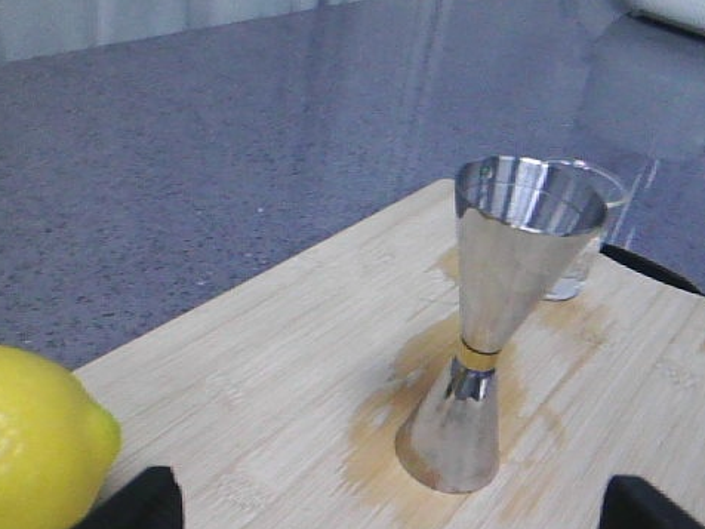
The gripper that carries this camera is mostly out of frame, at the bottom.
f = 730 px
Prompt: Which way, and how far, should the hand shift sideways to be centered on the jigger at (529, 211)? Report lengths in mm. Just the number. Count right as positive.
Response: 45

Prompt: Approach-axis distance from fingertips to the jigger at (529, 211), please. Report lengths in mm. Just the number.
Response: 133

Prompt: In the hand cam, gripper up or down to aim squarely at the jigger at (529, 211)?
Response: up

